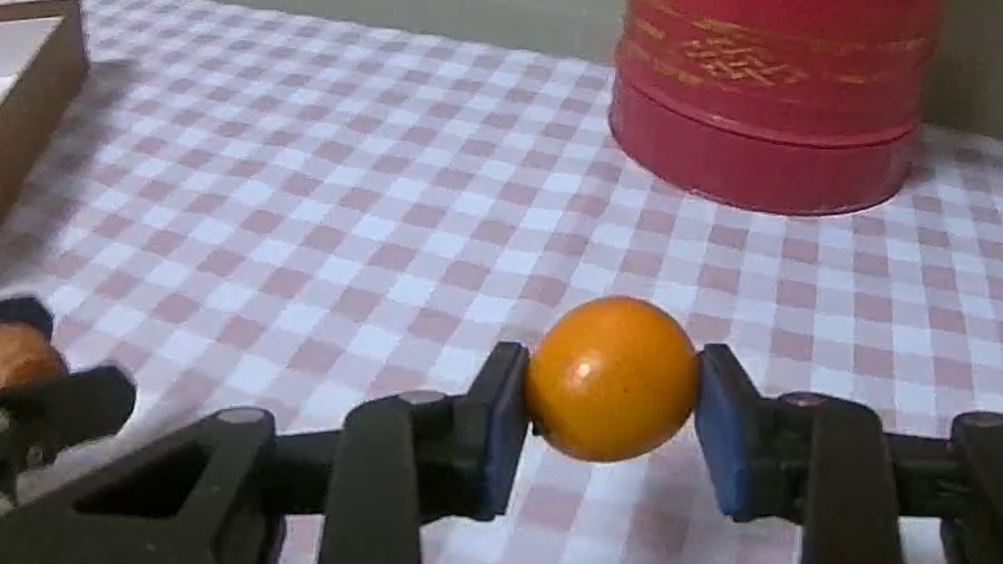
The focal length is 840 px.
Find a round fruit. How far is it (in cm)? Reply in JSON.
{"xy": [611, 378], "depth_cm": 13.1}
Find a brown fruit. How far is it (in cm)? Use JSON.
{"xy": [10, 353], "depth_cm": 14.8}
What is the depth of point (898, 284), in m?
0.314
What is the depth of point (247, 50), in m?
0.454
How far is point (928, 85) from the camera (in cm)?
46.2
